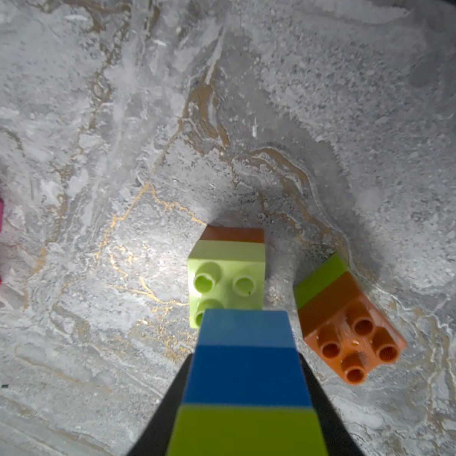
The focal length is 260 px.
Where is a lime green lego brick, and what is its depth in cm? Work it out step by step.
Position in the image: (208, 425)
Edge pixels: (173, 430), (320, 430)
Apparent size = 320 - 173 = 147 px
Actual size ≈ 3.3 cm
Depth = focal length × actual size / apparent size = 260 × 3.3 / 147 = 5.8 cm
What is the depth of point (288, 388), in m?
0.066
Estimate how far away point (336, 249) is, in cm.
13.8
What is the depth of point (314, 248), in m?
0.139
